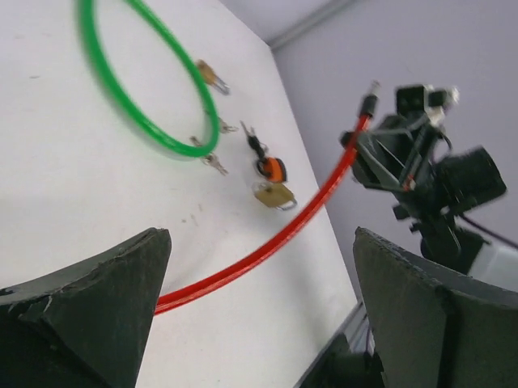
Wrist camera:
Q1. How far must the fingertips go to be at the brass padlock at column 276, row 196 (centimetres)? Number only.
A1. 34.0

